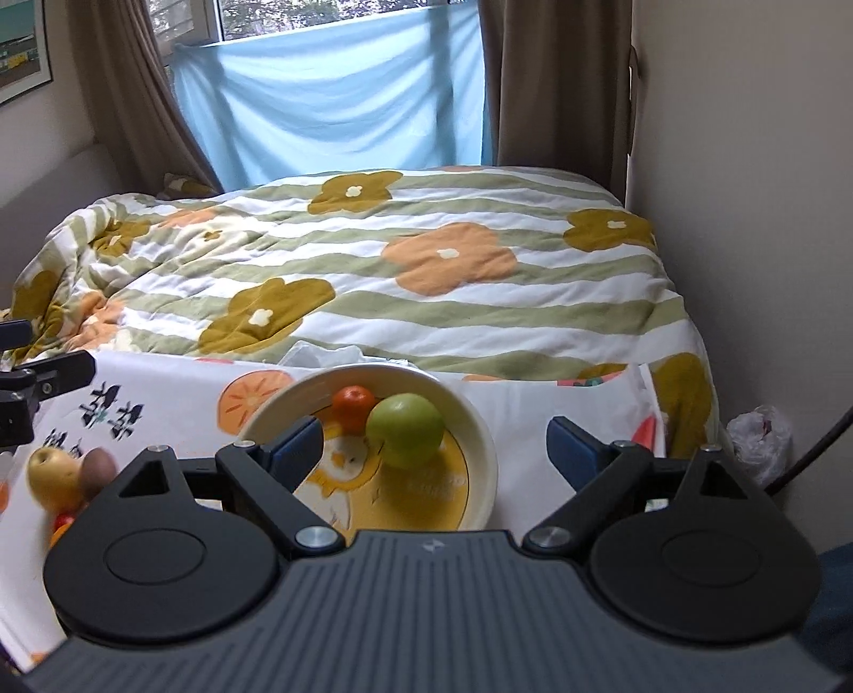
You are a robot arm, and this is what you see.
Teleop here, how wide is the green apple at pixel (404, 424) so I can set the jaws?
A) 2 cm B) 7 cm C) 3 cm D) 5 cm
D
Tell me the distance between the camera and the blue sheet at pixel (389, 90).
A) 82 cm B) 130 cm C) 330 cm D) 207 cm
B
I want to know how far the flower-patterned quilt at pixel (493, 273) is from the camera.
A) 111 cm B) 156 cm C) 220 cm D) 79 cm
D
What is the distance between the camera and the green apple at pixel (404, 424)?
A) 18 cm B) 38 cm C) 13 cm D) 26 cm
D
